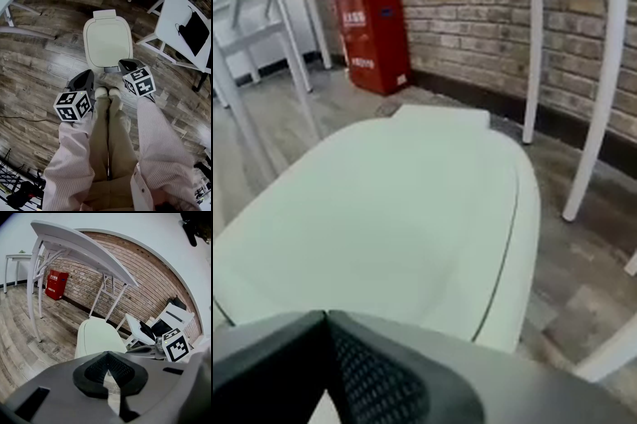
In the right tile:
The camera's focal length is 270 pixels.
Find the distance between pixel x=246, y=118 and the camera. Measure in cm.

That's 46.1 cm.

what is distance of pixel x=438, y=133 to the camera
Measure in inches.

9.8 in, roughly.

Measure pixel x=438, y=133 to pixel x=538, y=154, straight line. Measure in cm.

Somewhere around 74.9 cm.

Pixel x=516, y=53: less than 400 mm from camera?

nope

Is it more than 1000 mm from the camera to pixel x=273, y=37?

yep

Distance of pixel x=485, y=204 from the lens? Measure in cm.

It's about 19.4 cm away.

